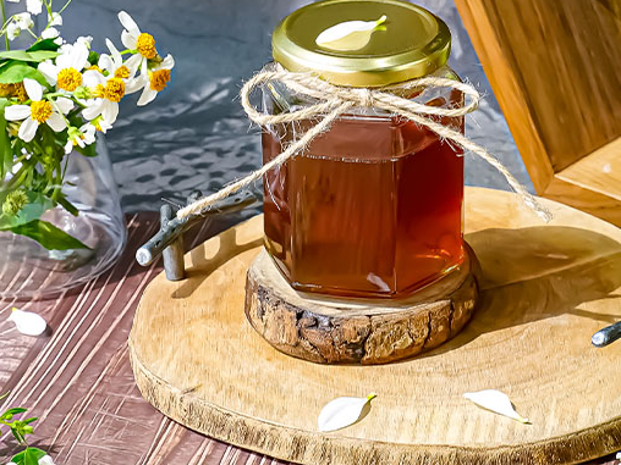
Can u tell how long the wood slice coaster located at (357, 317) is
a) 16.6 cm b) 8.0 cm c) 23.9 cm d) 11.5 cm
b
What's nearer the camera in this picture, the glass vase located at (15, 223) or the twine bow located at (349, 101)?
a) the glass vase b) the twine bow
b
Estimate how far from the lens the wood slice coaster located at (357, 317) is.
a) 41.5 cm b) 61.3 cm c) 90.4 cm
b
Let me check the distance from the glass honey jar located at (364, 156) to the twine bow located at (349, 101).
a) 1.4 cm b) 2.6 cm
b
